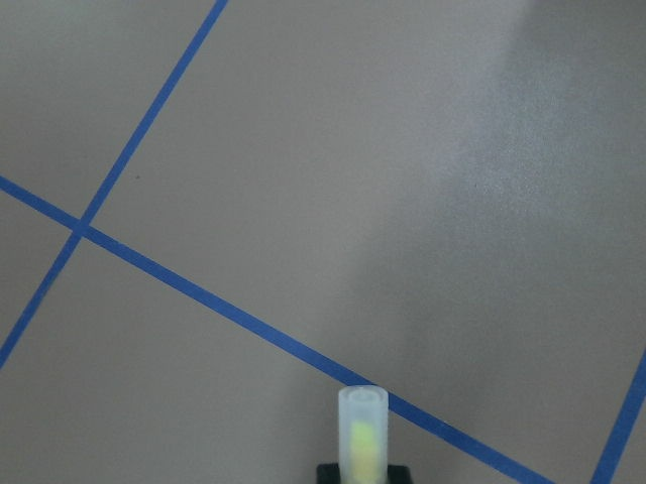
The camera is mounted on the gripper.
Question: Find the distance between the yellow pen seen at [362, 429] and the camera. Write numbers in words.
Answer: fifteen centimetres

Question: Estimate how far from the lens point [304, 325] is. Write numbers in words.
Answer: thirty-three centimetres

Question: If I drew a straight line from the yellow pen seen at [362, 429] to point [11, 404], how long would it be? Write numbers in words.
Answer: thirty-two centimetres

Question: How far off is point [338, 307] from whoever took this picture? Write numbers in words.
Answer: thirty-three centimetres

Question: Give me the depth of point [11, 404]. Write numbers in words.
Answer: thirty-five centimetres

